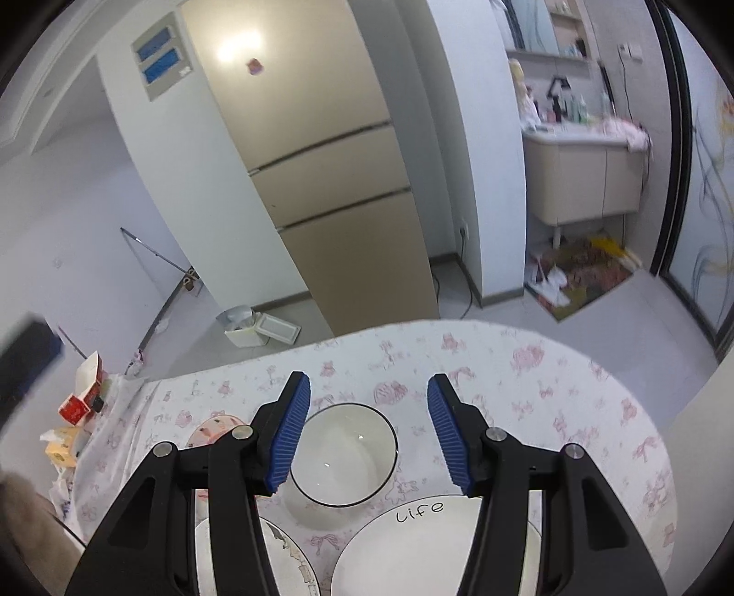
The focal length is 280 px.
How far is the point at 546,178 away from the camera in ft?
3.02

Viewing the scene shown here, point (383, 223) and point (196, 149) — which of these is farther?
point (196, 149)

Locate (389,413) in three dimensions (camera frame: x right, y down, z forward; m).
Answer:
(0.030, 0.135, 0.336)

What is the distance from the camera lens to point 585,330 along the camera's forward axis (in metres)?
1.04

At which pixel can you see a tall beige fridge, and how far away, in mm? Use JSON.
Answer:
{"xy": [321, 184], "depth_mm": 886}

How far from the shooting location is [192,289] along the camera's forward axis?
274.5cm

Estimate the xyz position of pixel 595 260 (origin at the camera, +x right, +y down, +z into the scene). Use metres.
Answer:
(1.425, -0.285, 1.306)

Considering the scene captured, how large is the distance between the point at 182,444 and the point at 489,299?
1.38 metres

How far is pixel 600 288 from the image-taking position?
45.34 inches

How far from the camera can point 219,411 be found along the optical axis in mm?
409

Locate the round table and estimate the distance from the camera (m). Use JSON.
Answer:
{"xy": [574, 367], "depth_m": 0.289}

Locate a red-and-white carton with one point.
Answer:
(85, 390)

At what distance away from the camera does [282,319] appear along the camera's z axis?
180.5 cm

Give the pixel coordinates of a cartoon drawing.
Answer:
(285,564)

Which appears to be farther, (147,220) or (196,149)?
(147,220)

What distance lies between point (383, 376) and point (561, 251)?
66.37 inches

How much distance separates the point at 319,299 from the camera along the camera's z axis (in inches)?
48.39

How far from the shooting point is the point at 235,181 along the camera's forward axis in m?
1.32

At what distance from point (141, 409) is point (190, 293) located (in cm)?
267.7

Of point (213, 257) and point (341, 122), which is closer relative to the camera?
point (341, 122)

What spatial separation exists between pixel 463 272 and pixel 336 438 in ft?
4.82
